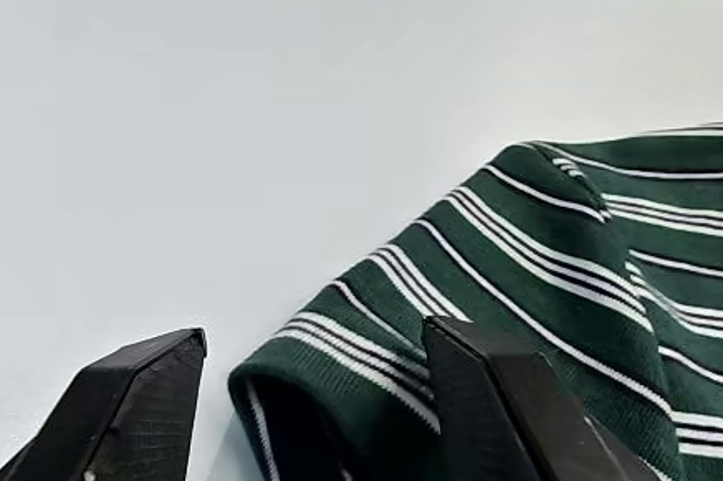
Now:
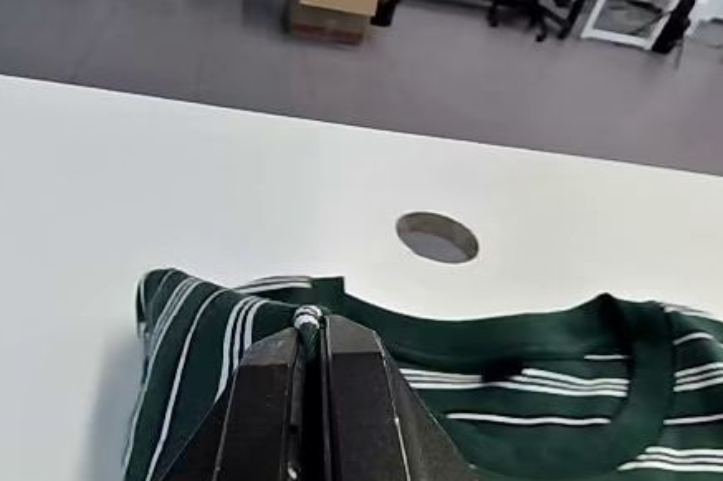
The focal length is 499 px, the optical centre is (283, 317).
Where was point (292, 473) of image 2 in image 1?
on the gripper
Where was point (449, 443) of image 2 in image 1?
on the gripper
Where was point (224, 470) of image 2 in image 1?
on the gripper
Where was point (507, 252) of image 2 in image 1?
out of view
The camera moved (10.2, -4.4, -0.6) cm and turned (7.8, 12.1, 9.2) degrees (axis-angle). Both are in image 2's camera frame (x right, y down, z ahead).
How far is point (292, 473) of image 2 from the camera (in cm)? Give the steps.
Match in image 1: it moves with the camera, so can't triangulate
Depth by eye ≈ 6.0 cm
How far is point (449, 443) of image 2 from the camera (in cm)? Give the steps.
Match in image 1: it moves with the camera, so can't triangulate
Depth by eye ≈ 6.6 cm
